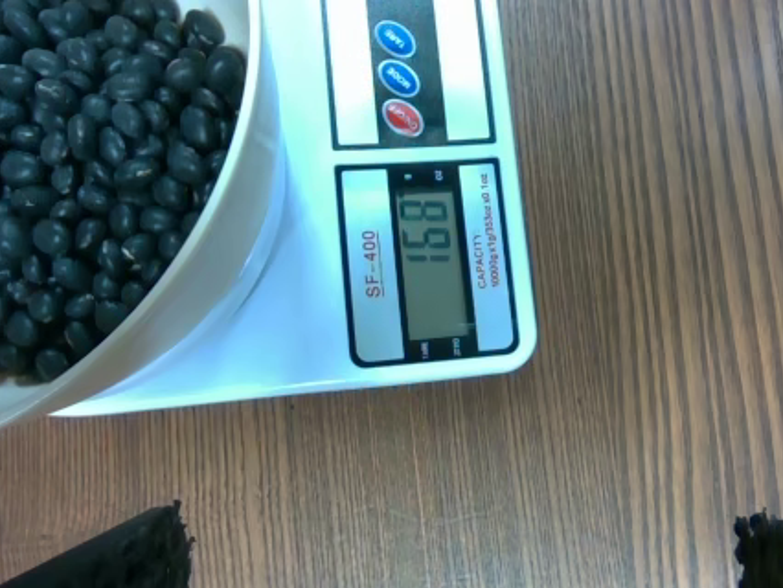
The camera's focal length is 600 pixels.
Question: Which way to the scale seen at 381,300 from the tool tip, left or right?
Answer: Left.

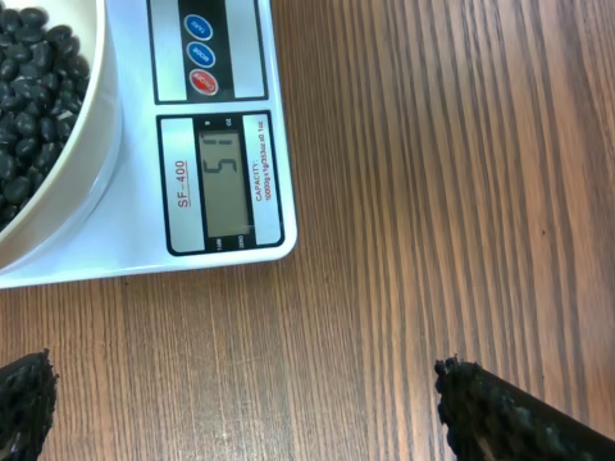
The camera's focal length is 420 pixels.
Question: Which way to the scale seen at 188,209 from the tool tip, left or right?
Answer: Left.

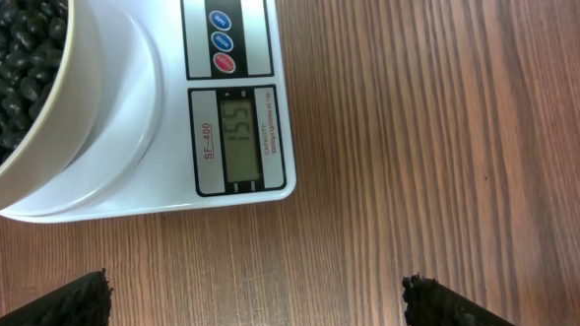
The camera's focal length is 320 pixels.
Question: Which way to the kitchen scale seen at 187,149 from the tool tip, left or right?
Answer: Left.

